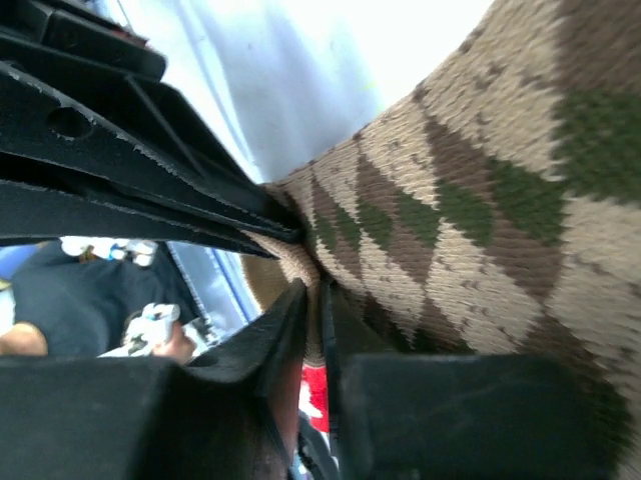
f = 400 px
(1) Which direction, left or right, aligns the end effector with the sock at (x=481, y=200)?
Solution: Right
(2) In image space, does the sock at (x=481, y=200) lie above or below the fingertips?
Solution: Above
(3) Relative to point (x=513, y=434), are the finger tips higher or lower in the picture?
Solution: Higher
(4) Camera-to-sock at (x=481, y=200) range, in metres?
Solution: 0.068 m
